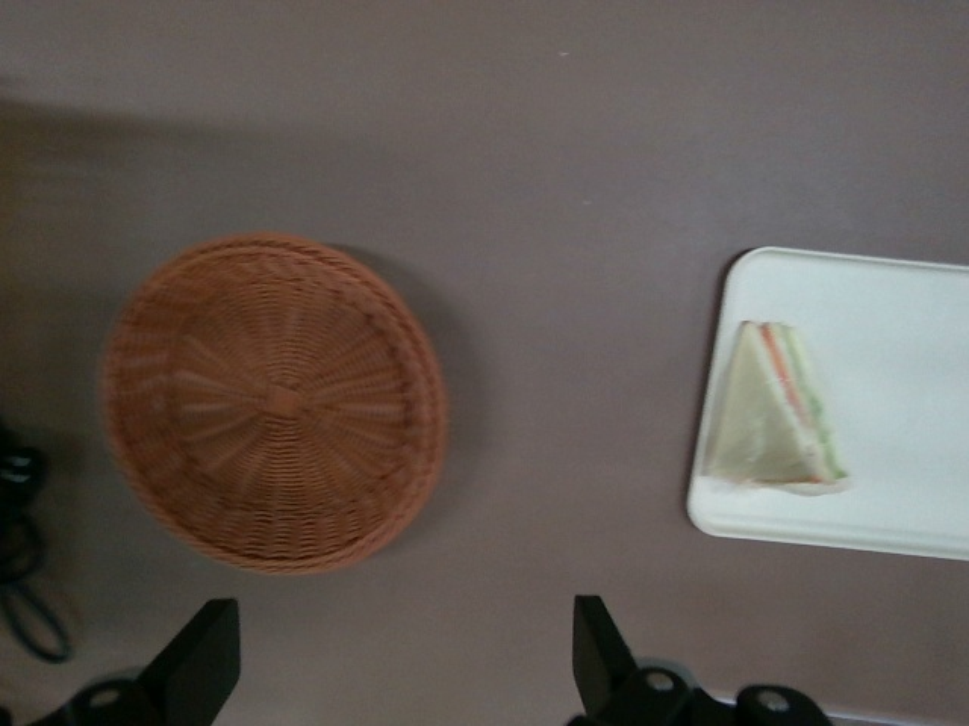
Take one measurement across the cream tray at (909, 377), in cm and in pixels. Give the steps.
True span ~ 26.7 cm
Edges: (826, 545), (853, 256)
Span in the image = sqrt((853 - 826)**2 + (545 - 256)**2) = 290 px
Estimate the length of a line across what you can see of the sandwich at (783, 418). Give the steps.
True span ~ 13.5 cm
Edges: (773, 485), (796, 333)
Span in the image = sqrt((796 - 773)**2 + (485 - 333)**2) = 154 px
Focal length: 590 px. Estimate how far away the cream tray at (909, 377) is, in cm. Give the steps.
Depth = focal length * true span / span in the image = 590 * 26.7 / 290 = 54.3 cm
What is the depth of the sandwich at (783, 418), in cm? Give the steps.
Depth = focal length * true span / span in the image = 590 * 13.5 / 154 = 51.7 cm
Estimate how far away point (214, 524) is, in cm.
52.4
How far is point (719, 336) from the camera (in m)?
0.512
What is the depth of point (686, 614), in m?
0.570
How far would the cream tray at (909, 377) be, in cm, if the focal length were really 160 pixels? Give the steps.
Depth = focal length * true span / span in the image = 160 * 26.7 / 290 = 14.7 cm
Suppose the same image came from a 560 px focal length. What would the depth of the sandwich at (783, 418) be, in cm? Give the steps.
Depth = focal length * true span / span in the image = 560 * 13.5 / 154 = 49.1 cm
